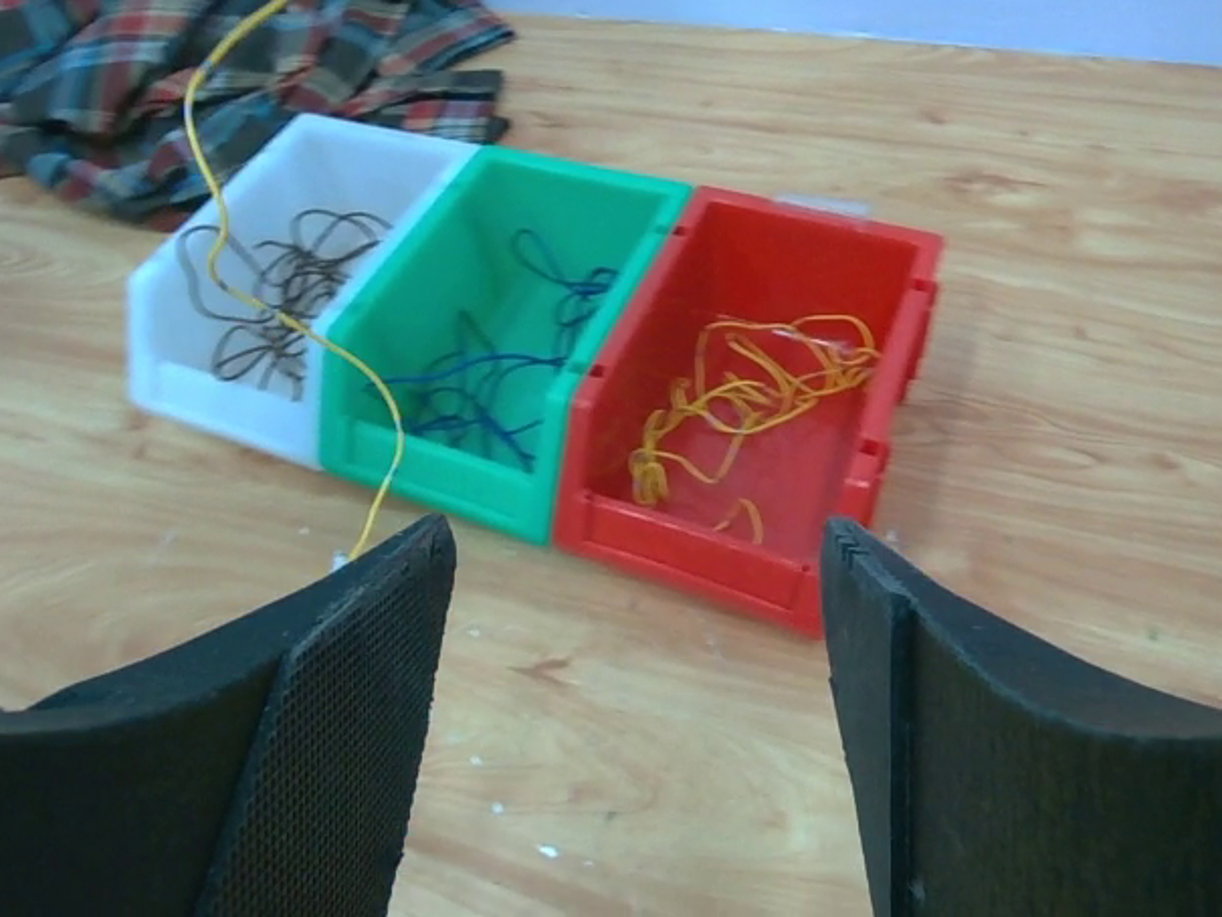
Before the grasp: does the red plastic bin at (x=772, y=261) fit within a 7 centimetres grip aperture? Nope.
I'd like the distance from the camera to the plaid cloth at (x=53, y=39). It's roughly 61.5 centimetres from the lens.
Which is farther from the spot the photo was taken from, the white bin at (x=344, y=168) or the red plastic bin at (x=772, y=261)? I think the white bin.
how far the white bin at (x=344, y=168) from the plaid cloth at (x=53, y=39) About 31.1 centimetres.
